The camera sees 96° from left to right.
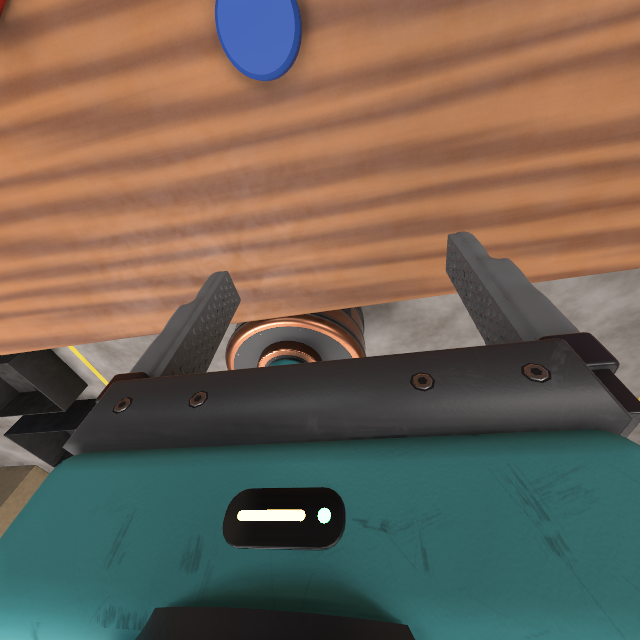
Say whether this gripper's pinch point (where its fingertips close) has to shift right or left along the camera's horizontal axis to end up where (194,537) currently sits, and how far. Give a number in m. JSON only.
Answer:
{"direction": "left", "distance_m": 0.026}

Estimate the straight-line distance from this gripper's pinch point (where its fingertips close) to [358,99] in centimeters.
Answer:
31.6

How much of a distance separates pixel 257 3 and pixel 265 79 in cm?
5.9

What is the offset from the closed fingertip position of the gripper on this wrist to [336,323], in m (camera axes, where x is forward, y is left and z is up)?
(0.912, -0.054, -0.039)

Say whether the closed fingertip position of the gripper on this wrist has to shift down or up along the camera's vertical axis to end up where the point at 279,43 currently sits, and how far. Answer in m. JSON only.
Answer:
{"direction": "up", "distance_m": 0.268}

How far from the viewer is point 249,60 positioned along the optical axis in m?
0.316

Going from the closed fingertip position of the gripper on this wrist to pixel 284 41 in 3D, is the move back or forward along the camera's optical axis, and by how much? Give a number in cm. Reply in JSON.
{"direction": "forward", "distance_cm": 15.5}

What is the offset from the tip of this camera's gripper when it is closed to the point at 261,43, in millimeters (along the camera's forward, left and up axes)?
(157, 69, 269)

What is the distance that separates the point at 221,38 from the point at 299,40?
0.083m

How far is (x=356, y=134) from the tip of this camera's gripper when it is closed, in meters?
0.310

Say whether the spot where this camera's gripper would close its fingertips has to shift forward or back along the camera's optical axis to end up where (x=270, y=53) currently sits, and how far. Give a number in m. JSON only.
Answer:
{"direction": "forward", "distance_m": 0.161}

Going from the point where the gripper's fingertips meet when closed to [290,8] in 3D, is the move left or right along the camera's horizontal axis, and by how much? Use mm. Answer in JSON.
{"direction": "left", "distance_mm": 37}

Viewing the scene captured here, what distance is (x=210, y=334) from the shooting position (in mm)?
130

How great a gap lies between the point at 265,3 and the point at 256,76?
0.058 meters

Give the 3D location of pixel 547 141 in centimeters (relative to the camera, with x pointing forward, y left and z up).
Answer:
(36.5, -28.8, 22.6)

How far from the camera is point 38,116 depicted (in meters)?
0.380

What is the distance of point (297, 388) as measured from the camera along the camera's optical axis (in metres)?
0.064

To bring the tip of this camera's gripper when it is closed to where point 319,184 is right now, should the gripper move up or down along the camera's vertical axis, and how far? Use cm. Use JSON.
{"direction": "up", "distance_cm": 16.7}

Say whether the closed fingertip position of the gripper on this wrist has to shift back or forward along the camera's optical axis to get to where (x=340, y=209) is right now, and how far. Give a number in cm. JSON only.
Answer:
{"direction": "forward", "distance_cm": 28.0}

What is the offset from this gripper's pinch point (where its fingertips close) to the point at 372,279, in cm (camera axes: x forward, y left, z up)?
(34.9, -8.4, 4.4)
